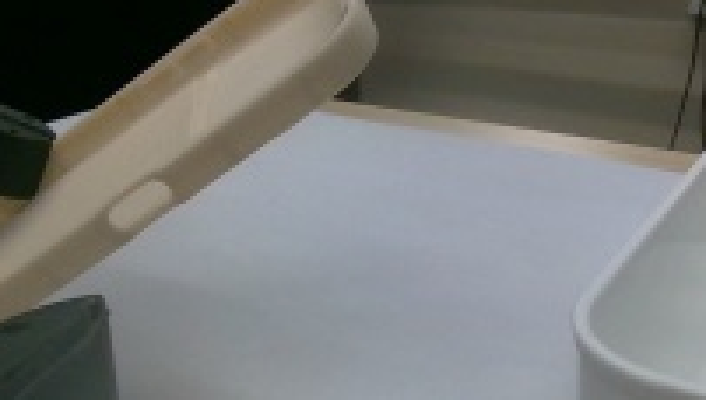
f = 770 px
Q: Is pixel (x=170, y=289) nearer the camera than pixel (x=86, y=370) is? Answer in JSON.
A: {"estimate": false}
Q: What's the z-distance of pixel (x=398, y=152) from the camera (centimeters)? Answer in JSON.
A: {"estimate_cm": 53}
Q: I want to know how far pixel (x=321, y=303) is from the camera. Use centimeters. Answer in JSON.
A: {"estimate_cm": 35}
